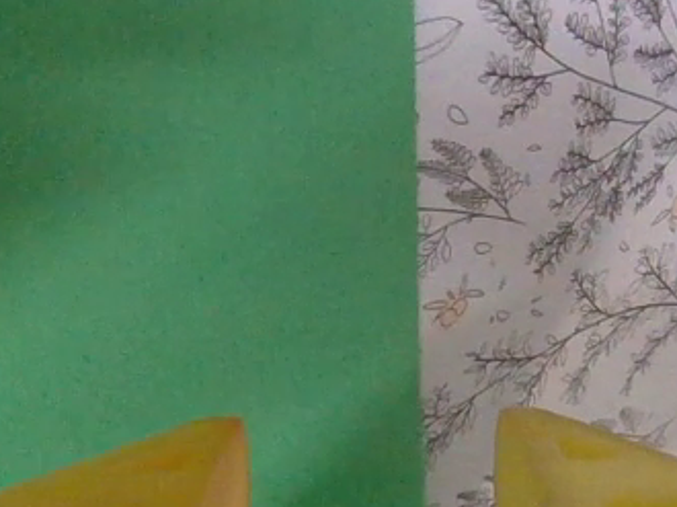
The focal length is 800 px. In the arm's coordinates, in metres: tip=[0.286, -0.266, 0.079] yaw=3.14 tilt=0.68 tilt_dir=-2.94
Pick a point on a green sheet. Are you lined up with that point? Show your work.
Green sheet: at (115, 3)
Where the gripper would land if lowered vertically: (156, 276)
Error right in the picture ≈ -0.002 m
Error up in the picture ≈ 0.048 m
Picture right, in the arm's axes = (cos(yaw), sin(yaw)) = (cos(3.14), sin(3.14)) = (-1.000, 0.002)
Picture up, in the arm's axes = (-sin(yaw), cos(yaw)) = (-0.002, -1.000)
Move = error right × picture right + error up × picture up = -0.002 × (-1.000, 0.002) + 0.048 × (-0.002, -1.000) = (0.002, -0.048) m
Target = tip + move = (0.286, -0.266) + (0.002, -0.048) = (0.288, -0.314) m
Distance to move = √(0.002² + (-0.048)²) = 0.048 m
Lined up (within 0.02 m)? 0.048 ≥ 0.02, so no
